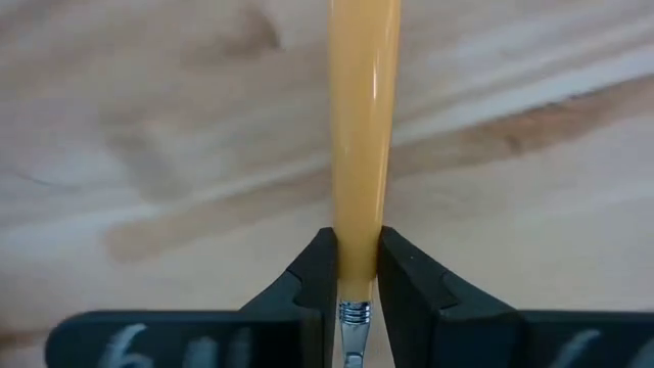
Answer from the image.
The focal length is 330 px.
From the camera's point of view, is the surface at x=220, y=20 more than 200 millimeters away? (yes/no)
no
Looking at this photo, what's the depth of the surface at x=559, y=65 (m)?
About 0.116 meters from the camera.
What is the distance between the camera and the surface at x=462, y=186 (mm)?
It's about 130 millimeters away.
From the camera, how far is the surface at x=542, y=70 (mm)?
117 millimeters or so.
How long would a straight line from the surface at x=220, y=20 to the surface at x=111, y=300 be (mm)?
Close to 134 millimeters.
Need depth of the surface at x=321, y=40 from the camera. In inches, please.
That's 4.6 inches.
